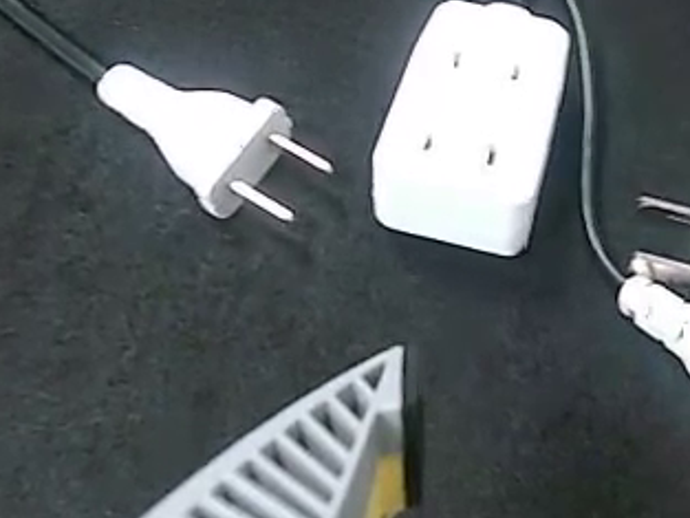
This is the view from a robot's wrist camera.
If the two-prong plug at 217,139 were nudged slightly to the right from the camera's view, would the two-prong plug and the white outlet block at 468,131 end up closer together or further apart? Closer together.
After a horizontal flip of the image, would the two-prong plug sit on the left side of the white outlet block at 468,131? No.
